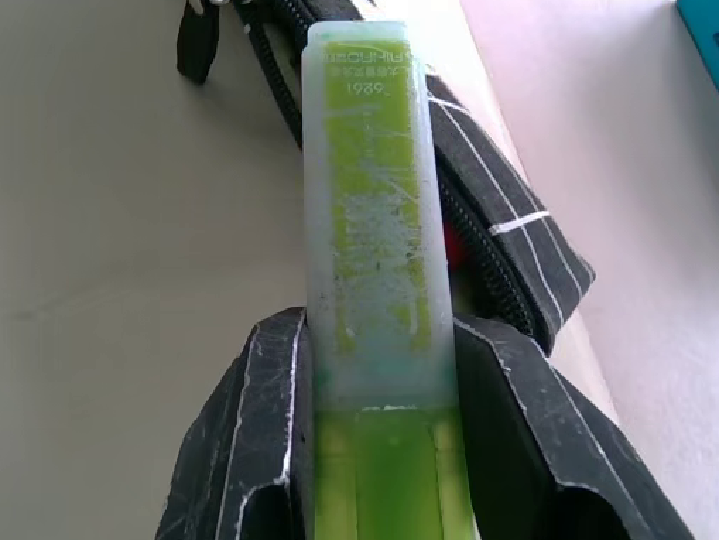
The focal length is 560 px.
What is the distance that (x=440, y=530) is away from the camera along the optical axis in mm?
77

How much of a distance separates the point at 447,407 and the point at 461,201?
58 millimetres

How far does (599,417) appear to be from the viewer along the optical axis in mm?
65

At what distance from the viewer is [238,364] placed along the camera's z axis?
0.242 ft

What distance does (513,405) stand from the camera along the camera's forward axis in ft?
0.22

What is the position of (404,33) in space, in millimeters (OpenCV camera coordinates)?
(9, -45, 105)

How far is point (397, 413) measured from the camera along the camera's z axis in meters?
0.08

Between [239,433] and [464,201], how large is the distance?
0.08m

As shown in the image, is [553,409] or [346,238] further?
[346,238]

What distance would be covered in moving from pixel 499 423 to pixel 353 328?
0.03m

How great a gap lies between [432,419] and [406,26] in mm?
73

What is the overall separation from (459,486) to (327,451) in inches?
0.76

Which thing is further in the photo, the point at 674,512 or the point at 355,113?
the point at 355,113

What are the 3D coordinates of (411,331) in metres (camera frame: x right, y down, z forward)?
(0.008, 0.009, 0.086)

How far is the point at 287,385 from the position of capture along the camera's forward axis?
68 millimetres

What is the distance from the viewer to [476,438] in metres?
0.08

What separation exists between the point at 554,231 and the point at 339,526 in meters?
0.10

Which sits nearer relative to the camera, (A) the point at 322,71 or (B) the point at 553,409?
(B) the point at 553,409

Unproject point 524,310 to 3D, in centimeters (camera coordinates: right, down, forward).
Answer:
(3.6, 0.9, 12.4)

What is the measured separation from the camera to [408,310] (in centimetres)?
8.7

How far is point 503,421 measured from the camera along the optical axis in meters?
0.07
